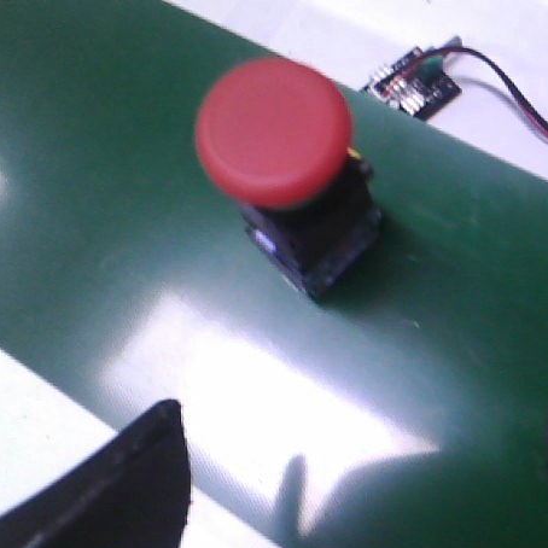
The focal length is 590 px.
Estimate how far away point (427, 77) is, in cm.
30.2
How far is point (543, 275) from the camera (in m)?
0.199
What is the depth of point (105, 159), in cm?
22.6
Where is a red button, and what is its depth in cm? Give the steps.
Pixel: (274, 129)
Endpoints: (204, 102), (342, 164)
Span in the image = √((342 − 204)² + (164 − 102)²) = 151 px
Physical span ≈ 3.3 cm
Distance = focal length × physical span / span in the image = 590 × 3.3 / 151 = 12.9 cm
